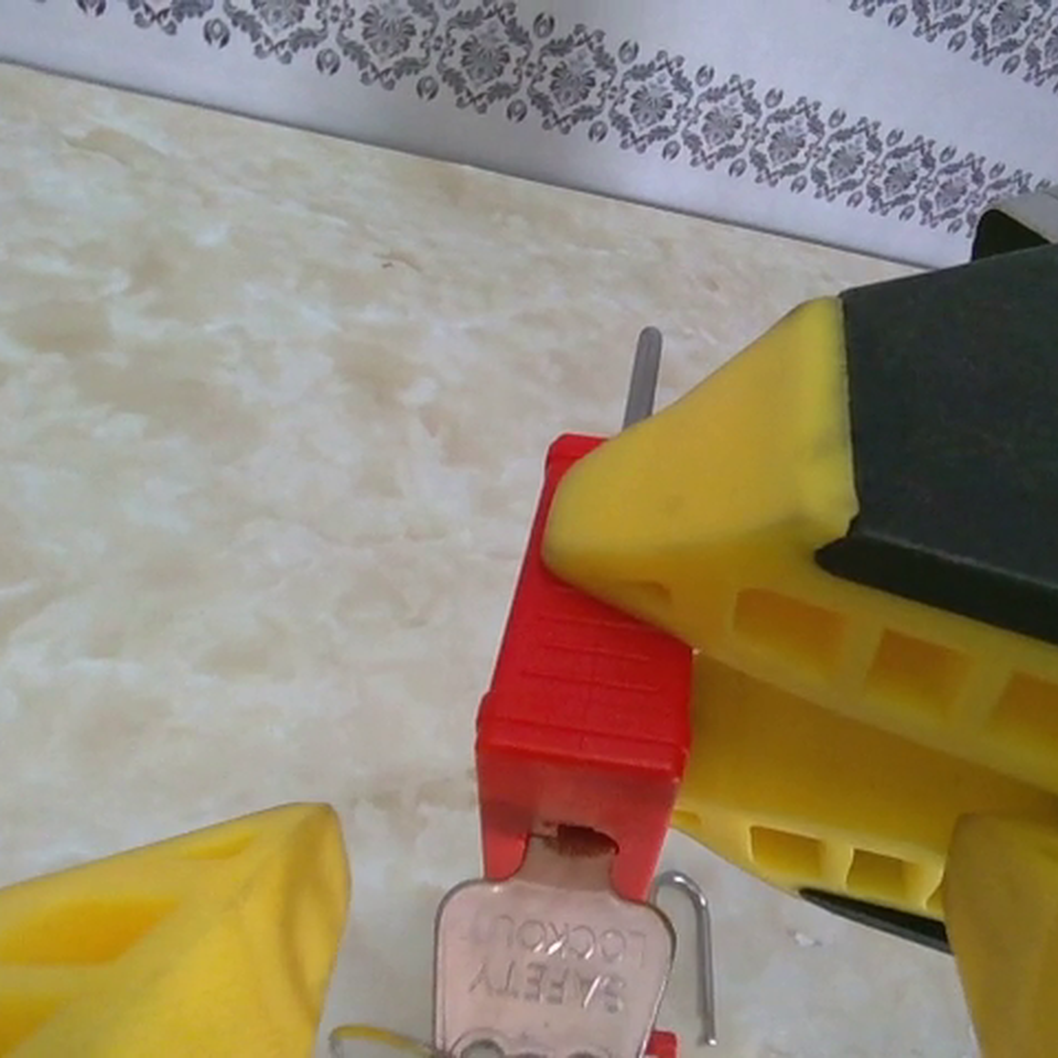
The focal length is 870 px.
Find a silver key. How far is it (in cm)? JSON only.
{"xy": [554, 968], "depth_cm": 9.8}
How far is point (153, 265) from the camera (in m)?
0.415
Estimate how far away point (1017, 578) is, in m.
0.064
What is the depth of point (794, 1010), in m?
0.323
